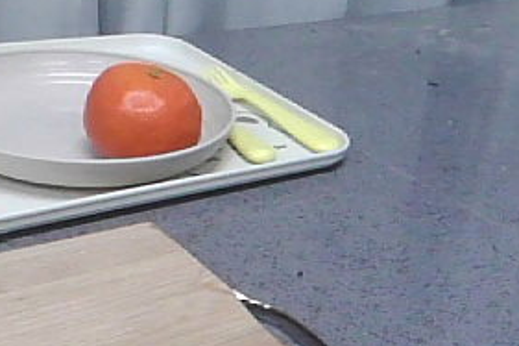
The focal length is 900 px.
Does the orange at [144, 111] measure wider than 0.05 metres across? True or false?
true
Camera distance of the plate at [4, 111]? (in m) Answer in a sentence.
The distance between the lens and the plate at [4, 111] is 0.62 metres.
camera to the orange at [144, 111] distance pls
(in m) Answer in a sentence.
The camera's distance to the orange at [144, 111] comes out to 0.53 metres.
